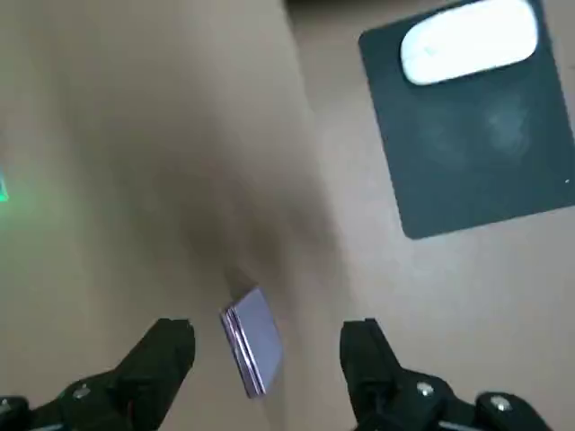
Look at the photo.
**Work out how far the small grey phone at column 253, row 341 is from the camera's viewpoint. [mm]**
289 mm.

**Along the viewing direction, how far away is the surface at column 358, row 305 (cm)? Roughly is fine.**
35 cm.

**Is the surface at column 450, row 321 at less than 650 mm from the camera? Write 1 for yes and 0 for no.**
1

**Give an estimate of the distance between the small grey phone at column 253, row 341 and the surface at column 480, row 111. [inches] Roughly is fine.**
11 in.

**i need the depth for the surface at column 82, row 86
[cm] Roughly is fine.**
38 cm.

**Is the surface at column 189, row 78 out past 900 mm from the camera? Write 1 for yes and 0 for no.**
0

